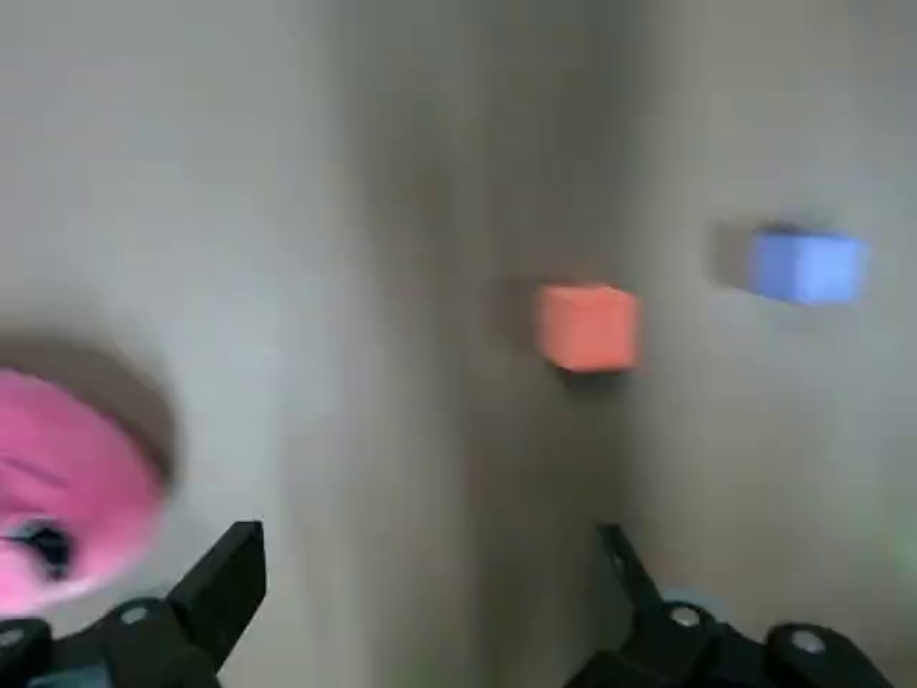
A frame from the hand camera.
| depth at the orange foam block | 47.9 cm |
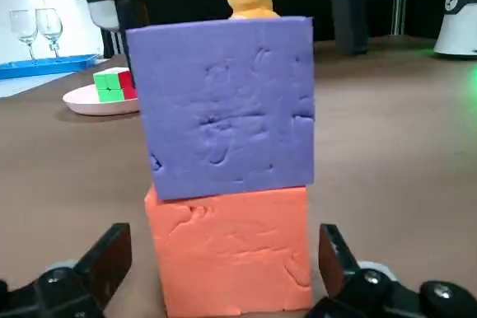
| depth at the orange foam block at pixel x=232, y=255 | 12.6 cm |
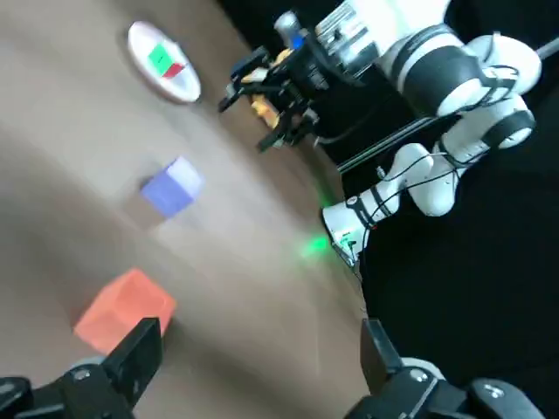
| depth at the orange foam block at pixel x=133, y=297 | 34.5 cm |
